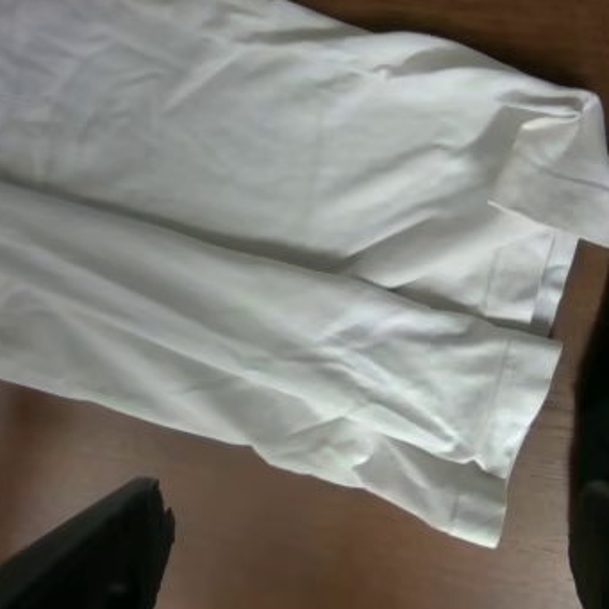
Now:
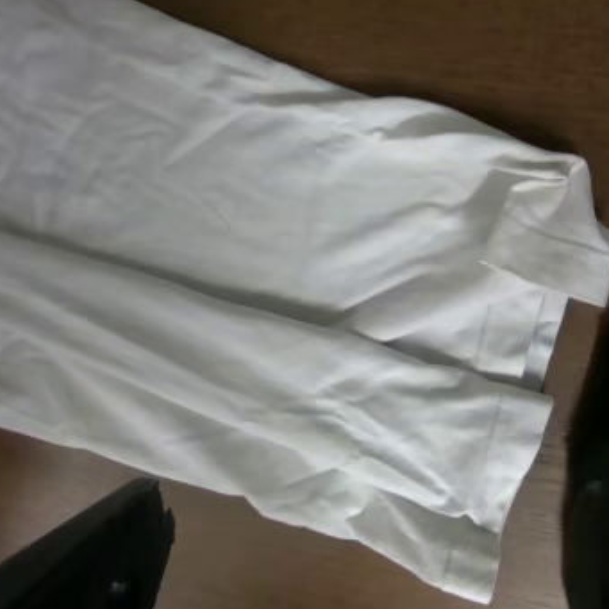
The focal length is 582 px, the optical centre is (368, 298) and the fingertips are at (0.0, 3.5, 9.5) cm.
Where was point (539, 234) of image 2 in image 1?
[549, 174]
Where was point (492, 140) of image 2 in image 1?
[501, 75]
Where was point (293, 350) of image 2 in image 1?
[298, 298]
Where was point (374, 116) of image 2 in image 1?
[379, 53]
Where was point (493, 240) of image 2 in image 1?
[503, 180]
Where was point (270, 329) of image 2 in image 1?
[274, 277]
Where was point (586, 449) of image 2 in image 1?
[593, 398]
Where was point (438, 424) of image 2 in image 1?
[445, 370]
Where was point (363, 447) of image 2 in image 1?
[369, 394]
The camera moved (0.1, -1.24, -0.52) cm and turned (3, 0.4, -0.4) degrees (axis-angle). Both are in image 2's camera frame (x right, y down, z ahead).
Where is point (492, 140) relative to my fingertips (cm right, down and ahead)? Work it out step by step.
Match in image 1: (501, 75)
Lens distortion: small
Without the rotation = (501, 75) rotated by (-3, -0.4, 0.4) degrees = (496, 110)
Parallax in y = 110 − 140 = -30 px
Pixels from centre = 110 − 298 = -188 px
Depth = (focal length × move down − pixels from centre × move ahead) ÷ parallax = (582 × (-1.24) − (-188) × (-0.52)) ÷ (-30) = (-721.68 − 97.76) ÷ (-30) = -819.44 ÷ (-30) = 27.3 cm
Right of the camera = (x − centre x) × depth ÷ focal length = (492 − 368) × 27.3 ÷ 582 = 5.8 cm
Down from the camera = (y − centre y) × depth ÷ focal length = (140 − 298) × 27.3 ÷ 582 = -7.4 cm
Offset = (right, down, depth) − fingertips = (5.8, -7.4, 27.3) − (0.0, 3.5, 9.5) = (5.8, -10.9, 17.8) cm
Between the fingers? no
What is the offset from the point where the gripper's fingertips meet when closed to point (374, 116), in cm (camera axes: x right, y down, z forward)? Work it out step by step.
Match in image 1: (379, 53)
Lens distortion: small
Without the rotation = (379, 53) rotated by (-3, -0.4, 0.4) degrees = (376, 88)
Parallax in y = 88 − 116 = -28 px
Pixels from centre = 88 − 298 = -210 px
Depth = (focal length × move down − pixels from centre × move ahead) ÷ parallax = (582 × (-1.24) − (-210) × (-0.52)) ÷ (-28) = (-721.68 − 109.2) ÷ (-28) = -830.88 ÷ (-28) = 29.7 cm
Right of the camera = (x − centre x) × depth ÷ focal length = (374 − 368) × 29.7 ÷ 582 = 0.3 cm
Down from the camera = (y − centre y) × depth ÷ focal length = (116 − 298) × 29.7 ÷ 582 = -9.3 cm
Offset = (right, down, depth) − fingertips = (0.3, -9.3, 29.7) − (0.0, 3.5, 9.5) = (0.3, -12.8, 20.2) cm
Between the fingers? no
